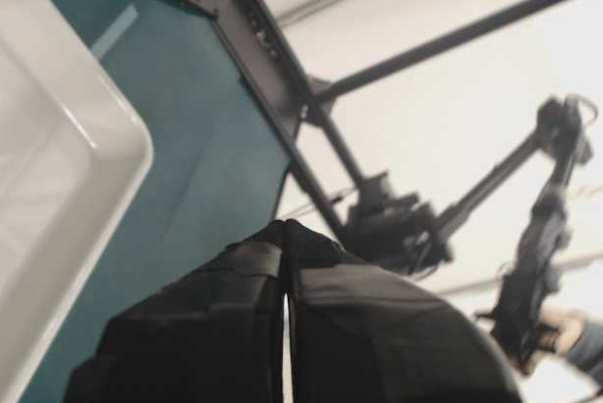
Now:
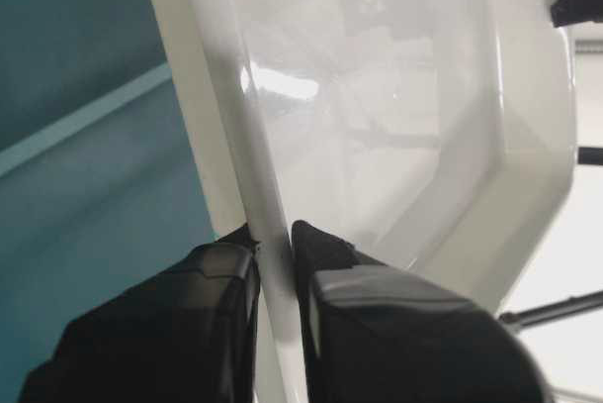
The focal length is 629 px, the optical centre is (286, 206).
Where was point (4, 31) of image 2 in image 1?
out of view
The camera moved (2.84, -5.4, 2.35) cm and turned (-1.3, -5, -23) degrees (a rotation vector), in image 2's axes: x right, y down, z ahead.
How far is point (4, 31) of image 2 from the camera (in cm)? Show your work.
In image 1: out of view, so can't triangulate
Depth ≈ 35.4 cm
